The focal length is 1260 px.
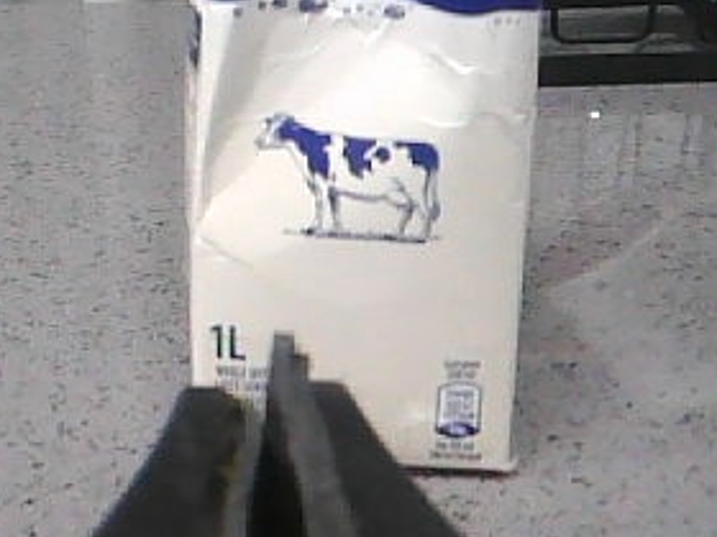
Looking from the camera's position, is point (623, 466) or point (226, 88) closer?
point (226, 88)

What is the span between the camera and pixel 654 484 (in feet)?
1.004

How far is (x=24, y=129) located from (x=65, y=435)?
0.231 meters

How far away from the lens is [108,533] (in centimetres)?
8.5

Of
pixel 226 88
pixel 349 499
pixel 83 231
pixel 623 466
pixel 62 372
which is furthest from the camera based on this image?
pixel 83 231

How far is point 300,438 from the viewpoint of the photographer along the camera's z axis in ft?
0.327

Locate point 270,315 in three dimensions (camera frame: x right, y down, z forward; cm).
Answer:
(-2.0, 1.1, 28.2)

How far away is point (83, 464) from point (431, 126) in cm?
12.1

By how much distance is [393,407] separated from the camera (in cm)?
29.3

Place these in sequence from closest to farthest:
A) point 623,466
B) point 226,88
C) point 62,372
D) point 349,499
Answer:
1. point 349,499
2. point 226,88
3. point 623,466
4. point 62,372

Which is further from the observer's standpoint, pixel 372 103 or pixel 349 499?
pixel 372 103

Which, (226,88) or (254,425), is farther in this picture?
(226,88)

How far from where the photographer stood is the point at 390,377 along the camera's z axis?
28.9 cm

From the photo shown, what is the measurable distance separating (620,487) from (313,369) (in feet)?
0.254

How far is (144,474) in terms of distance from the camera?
0.308ft

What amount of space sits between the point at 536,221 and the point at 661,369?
3.88 inches

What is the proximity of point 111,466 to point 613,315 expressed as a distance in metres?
0.157

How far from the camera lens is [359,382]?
290mm

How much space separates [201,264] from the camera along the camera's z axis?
27.8 cm

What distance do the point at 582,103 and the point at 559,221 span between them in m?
0.122

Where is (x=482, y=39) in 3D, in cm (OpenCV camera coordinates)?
(2.5, -4.6, 25.5)

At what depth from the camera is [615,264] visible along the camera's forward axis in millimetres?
410

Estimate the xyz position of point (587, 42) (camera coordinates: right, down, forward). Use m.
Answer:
(0.104, -0.103, 0.581)
